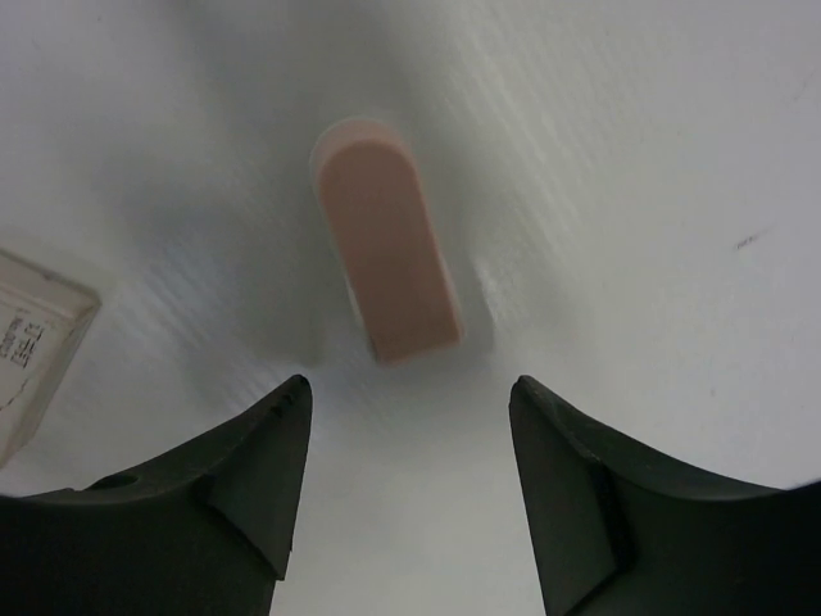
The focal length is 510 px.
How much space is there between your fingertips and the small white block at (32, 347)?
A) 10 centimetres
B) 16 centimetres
A
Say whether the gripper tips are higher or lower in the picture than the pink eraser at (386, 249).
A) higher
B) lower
B
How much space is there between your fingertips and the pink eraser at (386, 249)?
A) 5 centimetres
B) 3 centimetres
A
